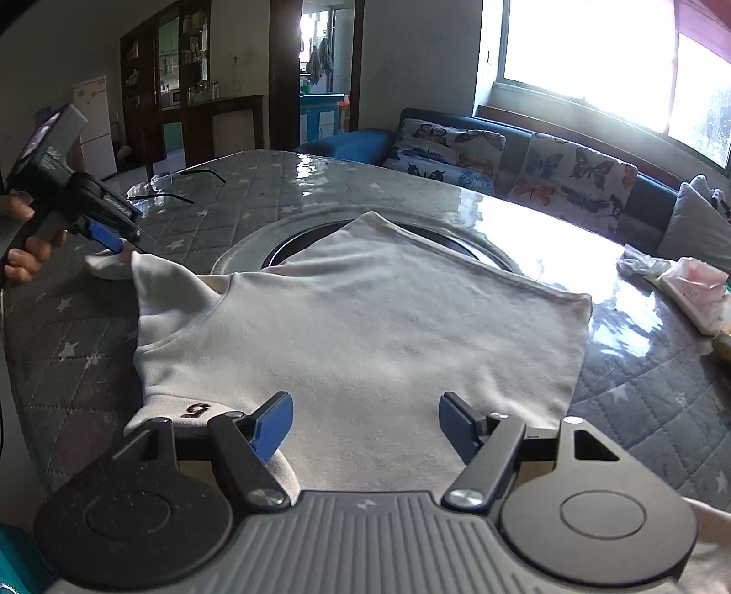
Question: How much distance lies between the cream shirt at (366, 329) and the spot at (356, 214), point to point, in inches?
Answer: around 9.7 inches

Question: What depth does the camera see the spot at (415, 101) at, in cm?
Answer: around 190.0 centimeters

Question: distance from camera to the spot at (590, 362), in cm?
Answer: around 25.2 centimeters

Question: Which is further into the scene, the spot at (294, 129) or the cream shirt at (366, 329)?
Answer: the spot at (294, 129)

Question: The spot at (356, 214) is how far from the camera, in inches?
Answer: around 17.9 inches

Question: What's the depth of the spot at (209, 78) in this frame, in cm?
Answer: around 260.8 centimeters

